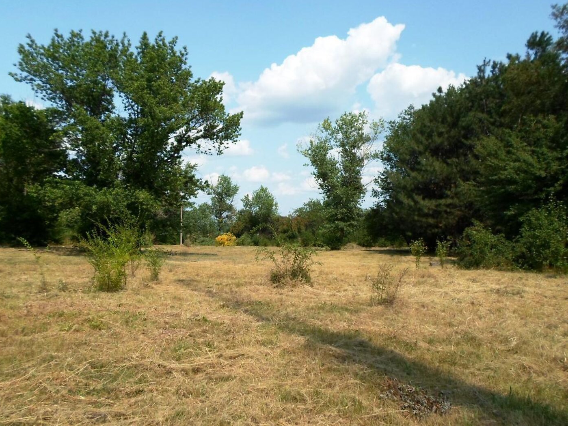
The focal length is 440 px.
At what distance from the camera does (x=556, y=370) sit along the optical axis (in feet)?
16.2

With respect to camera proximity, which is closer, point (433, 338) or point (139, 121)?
point (433, 338)

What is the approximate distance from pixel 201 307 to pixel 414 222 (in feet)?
67.4

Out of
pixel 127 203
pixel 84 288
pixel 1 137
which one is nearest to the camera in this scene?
pixel 84 288

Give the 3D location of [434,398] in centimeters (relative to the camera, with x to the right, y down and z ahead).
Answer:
(134, 165, 401)

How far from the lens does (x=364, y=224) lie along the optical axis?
1295 inches

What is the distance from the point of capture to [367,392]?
13.7 feet

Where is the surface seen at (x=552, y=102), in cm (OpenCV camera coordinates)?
(1127, -463, 1883)

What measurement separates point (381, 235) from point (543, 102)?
1471cm

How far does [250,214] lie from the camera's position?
54490mm

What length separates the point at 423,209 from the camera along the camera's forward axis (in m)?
24.8

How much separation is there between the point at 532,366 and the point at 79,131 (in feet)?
60.9

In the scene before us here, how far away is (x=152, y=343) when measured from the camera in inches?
212

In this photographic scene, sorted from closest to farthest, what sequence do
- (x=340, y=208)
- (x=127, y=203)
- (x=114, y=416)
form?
1. (x=114, y=416)
2. (x=127, y=203)
3. (x=340, y=208)

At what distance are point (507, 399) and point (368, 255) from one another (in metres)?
22.3

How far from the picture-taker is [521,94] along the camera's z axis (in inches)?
804

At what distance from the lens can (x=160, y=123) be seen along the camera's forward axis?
19.3m

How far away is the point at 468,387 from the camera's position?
171 inches

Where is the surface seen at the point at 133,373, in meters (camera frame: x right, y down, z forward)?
(-1.51, 1.61, 4.44)

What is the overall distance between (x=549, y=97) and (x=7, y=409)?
2114 centimetres

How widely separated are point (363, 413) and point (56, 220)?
76.4 ft

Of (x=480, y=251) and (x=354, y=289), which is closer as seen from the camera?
(x=354, y=289)

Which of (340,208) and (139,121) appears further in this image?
(340,208)
